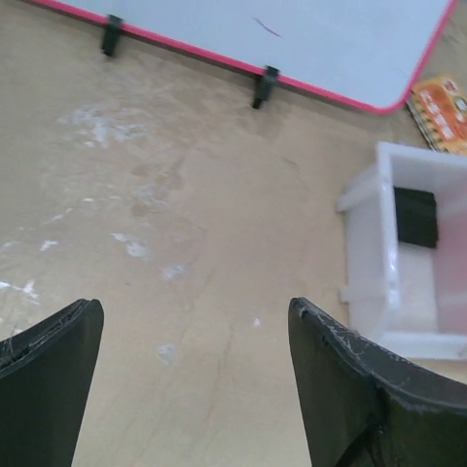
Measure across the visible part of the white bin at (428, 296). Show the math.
Physical size ≈ 18.5 cm
Opposite edges: (422, 149), (429, 358)
Size in pixels = √((429 − 422)² + (358 − 149)²) = 209 px
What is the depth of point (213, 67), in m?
0.427
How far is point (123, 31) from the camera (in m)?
0.388
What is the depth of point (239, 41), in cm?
38.7
